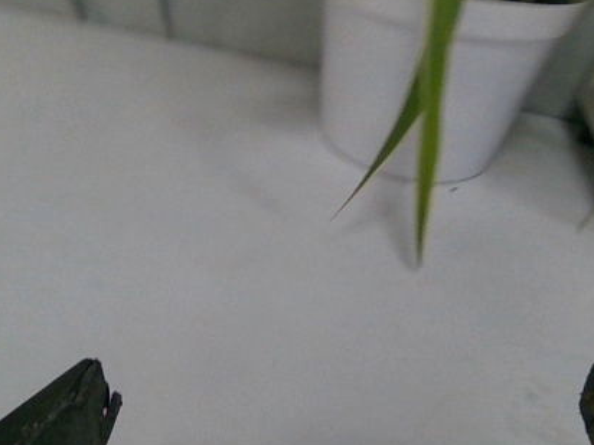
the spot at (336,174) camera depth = 426mm
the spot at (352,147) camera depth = 434mm
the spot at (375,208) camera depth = 394mm
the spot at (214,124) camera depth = 471mm
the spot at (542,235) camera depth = 397mm
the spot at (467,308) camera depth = 320mm
